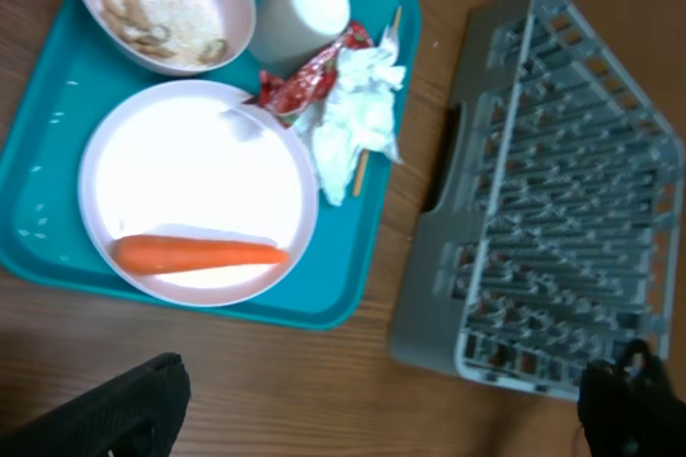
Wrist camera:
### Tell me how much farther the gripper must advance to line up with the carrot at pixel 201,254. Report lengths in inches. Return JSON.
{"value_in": 8}

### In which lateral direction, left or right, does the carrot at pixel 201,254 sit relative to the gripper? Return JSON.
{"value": "left"}

